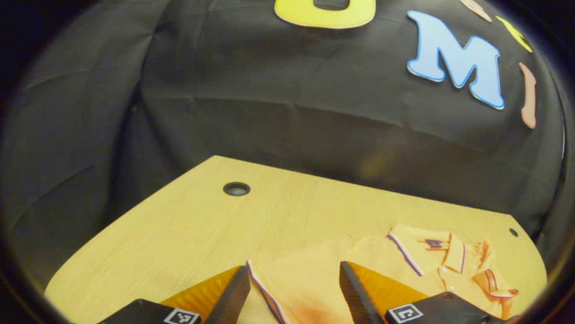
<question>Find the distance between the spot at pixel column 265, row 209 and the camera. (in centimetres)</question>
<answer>Around 35.7 cm.</answer>
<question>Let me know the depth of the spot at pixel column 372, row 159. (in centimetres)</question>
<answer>The depth is 52.2 cm.</answer>
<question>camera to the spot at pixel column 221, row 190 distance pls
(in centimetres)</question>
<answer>The depth is 39.6 cm.</answer>
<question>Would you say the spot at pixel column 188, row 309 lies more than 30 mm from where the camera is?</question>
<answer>Yes</answer>
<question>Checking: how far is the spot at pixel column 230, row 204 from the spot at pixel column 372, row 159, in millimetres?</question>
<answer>Approximately 399 mm.</answer>
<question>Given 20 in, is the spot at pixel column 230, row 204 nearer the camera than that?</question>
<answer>Yes</answer>
